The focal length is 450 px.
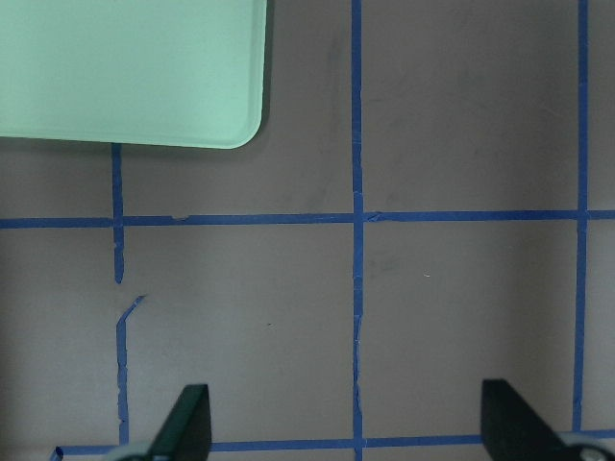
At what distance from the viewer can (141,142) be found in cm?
44.6

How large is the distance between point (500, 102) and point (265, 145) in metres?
0.247

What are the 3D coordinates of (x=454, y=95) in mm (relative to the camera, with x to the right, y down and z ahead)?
(150, -142, 461)

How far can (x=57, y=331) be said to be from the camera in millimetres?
456

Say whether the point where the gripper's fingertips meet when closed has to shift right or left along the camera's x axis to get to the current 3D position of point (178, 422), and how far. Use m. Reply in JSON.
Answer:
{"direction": "left", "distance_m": 0.047}

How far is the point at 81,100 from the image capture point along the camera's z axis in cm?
44.7

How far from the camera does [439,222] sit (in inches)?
18.31

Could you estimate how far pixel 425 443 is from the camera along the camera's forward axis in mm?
472

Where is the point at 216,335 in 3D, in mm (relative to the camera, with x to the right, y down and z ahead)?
(-95, 107, 461)

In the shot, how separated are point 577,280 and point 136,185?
470mm

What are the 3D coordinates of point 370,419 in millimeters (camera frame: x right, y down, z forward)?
(65, 197, 468)

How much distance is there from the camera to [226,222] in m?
0.458

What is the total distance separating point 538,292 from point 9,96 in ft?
1.900

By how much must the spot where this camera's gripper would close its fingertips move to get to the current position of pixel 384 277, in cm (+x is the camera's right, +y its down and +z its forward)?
(6.7, -1.1, 30.4)

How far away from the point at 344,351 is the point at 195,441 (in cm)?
35.0

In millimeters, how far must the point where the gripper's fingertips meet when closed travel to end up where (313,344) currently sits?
310

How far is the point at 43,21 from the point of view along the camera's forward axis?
44.1 cm

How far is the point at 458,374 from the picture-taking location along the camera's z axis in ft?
1.543

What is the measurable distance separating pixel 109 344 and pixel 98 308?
1.50 inches

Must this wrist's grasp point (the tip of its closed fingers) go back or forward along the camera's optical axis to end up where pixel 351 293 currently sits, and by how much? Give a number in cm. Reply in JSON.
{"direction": "forward", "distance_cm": 30.4}

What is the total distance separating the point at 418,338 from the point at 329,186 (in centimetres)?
18.4

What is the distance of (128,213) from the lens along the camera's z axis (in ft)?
1.492
